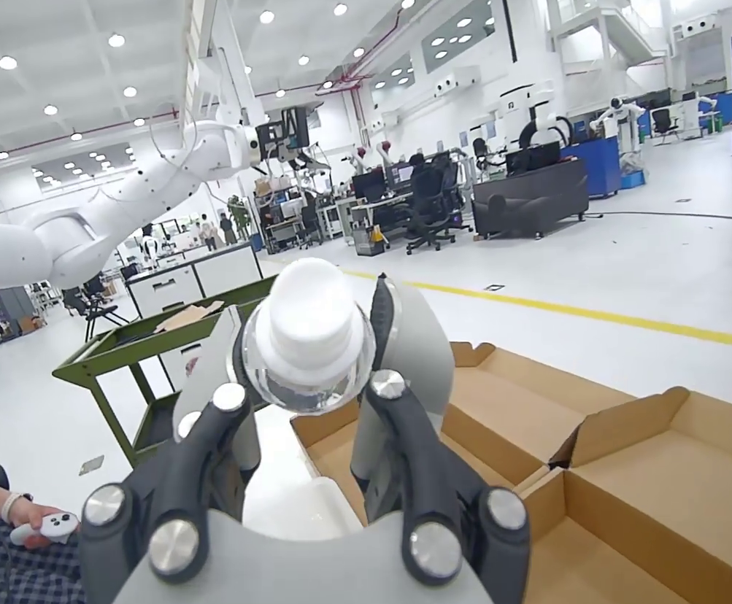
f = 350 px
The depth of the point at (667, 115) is five hundred twenty-seven centimetres.
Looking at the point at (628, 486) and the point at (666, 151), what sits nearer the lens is the point at (628, 486).
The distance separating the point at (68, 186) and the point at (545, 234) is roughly seven hundred eighty-nine centimetres.
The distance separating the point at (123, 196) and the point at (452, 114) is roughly six hundred thirty-eight centimetres.
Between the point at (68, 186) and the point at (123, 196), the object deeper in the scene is the point at (68, 186).
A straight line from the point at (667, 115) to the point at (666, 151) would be fifty centimetres long.
